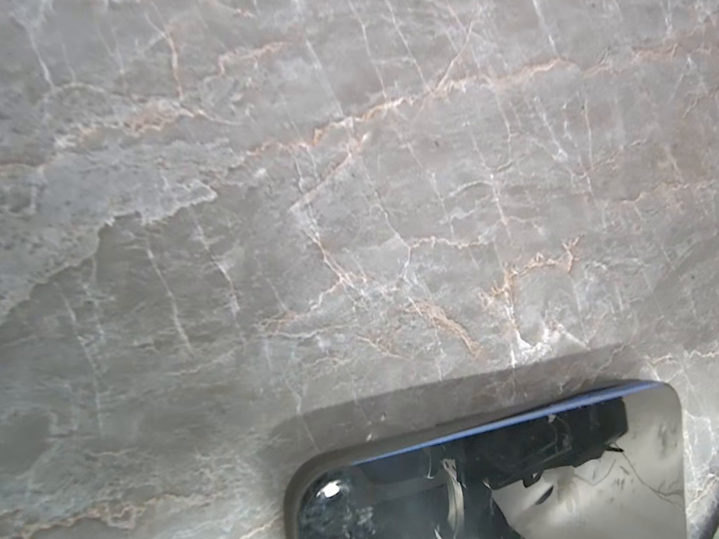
Pixel column 16, row 160 and pixel column 537, row 146: which of them is farther from the lens? Answer in JSON.
Answer:
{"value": "pixel column 537, row 146"}
Estimate depth: pixel column 204, row 434. I need it in inches. Answer in JSON.
Answer:
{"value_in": 5}
i need the depth for pixel column 297, row 112
I need it in inches. Answer in JSON.
Answer:
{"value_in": 6}
what is distance of the dark phone case at column 292, row 533 to the camera
I need it in inches. Answer in JSON.
Answer:
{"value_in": 5}
Can you measure pixel column 503, row 338 to the dark phone case at column 292, row 533, in inches? Answer in JSON.
Answer:
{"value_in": 4}
which one is more distant pixel column 133, row 65 or pixel column 503, row 338
Answer in JSON.
Answer:
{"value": "pixel column 503, row 338"}
Pixel column 140, row 401 is how far from the camera, in inches? Answer in JSON.
Answer:
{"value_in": 5}
In the actual world, pixel column 537, row 146 is how far from pixel column 140, row 401, in inches? Answer in JSON.
Answer:
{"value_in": 6}
